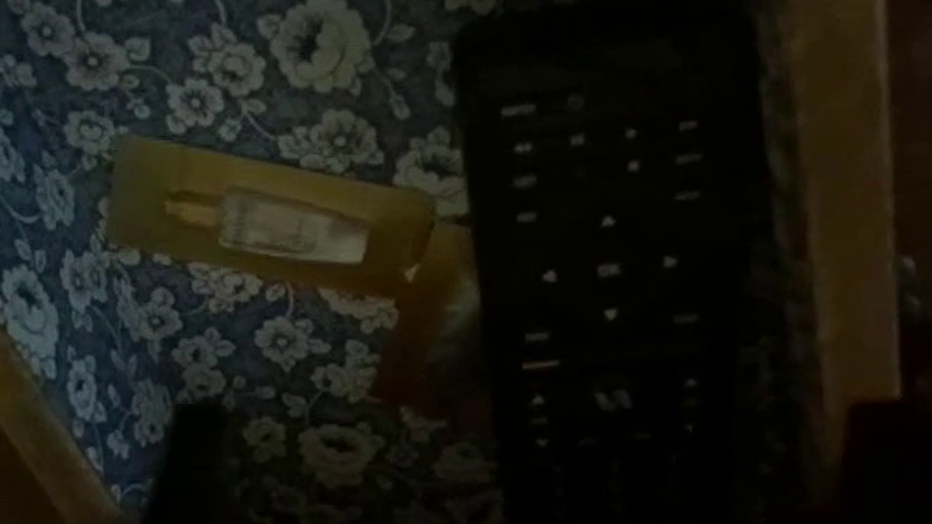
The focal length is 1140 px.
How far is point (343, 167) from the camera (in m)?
0.254
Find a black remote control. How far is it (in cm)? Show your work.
Pixel: (605, 86)
Edge pixels: (479, 285), (750, 253)
Span in the image = √((750 − 479)² + (285 − 253)²) = 273 px
Real span ≈ 5.5 cm
Depth = focal length × real span / span in the image = 1140 × 5.5 / 273 = 23.0 cm
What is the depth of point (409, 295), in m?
0.275
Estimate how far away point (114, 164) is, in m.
0.257
